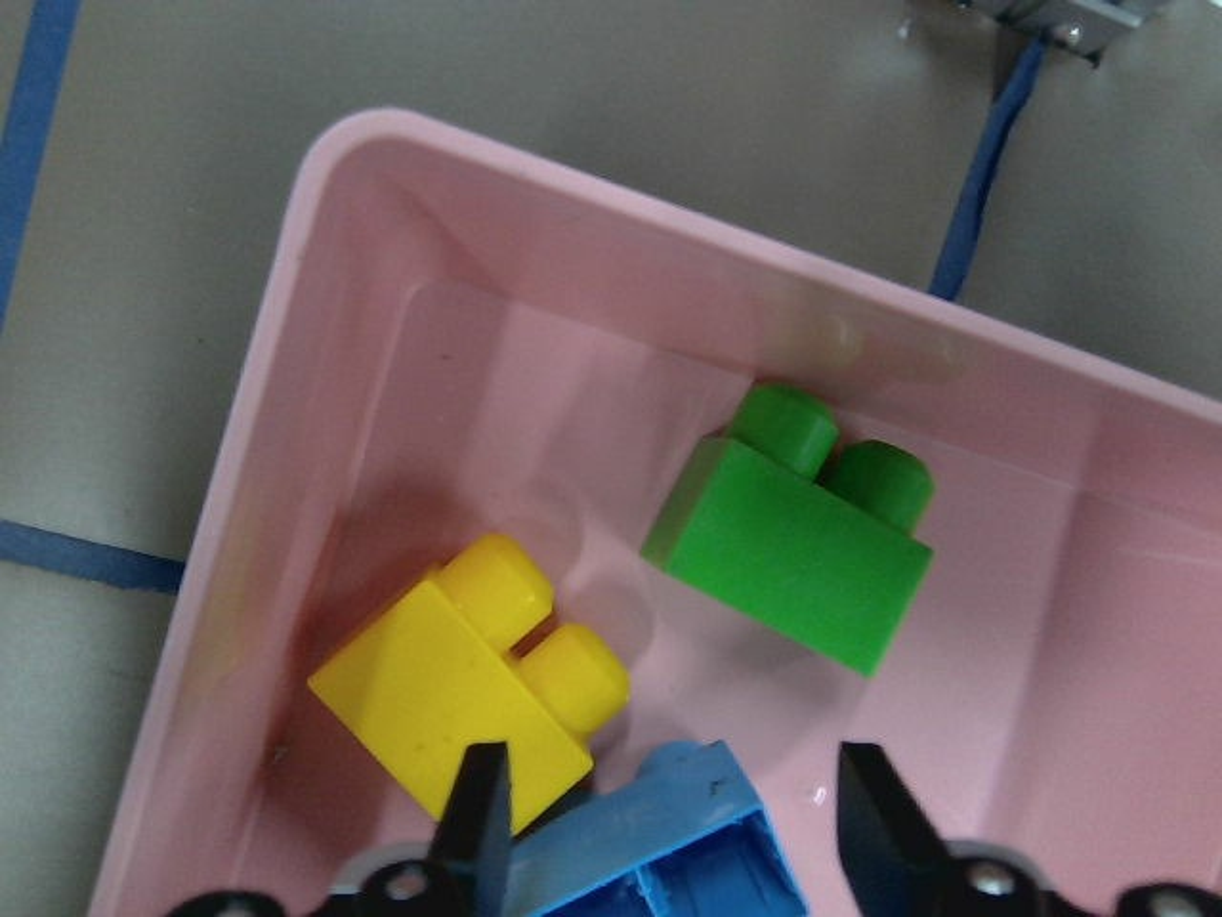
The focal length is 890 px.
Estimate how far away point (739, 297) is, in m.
0.172
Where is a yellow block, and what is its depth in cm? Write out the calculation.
Position in the image: (426, 682)
Opposite edges: (400, 600), (565, 790)
Size in pixels = sqrt((565 - 400)^2 + (790 - 600)^2) = 252 px
True size ≈ 6.3 cm
Depth = focal length * true size / size in pixels = 890 * 6.3 / 252 = 22.2 cm
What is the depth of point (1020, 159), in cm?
26.1
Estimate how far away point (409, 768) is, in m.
0.215
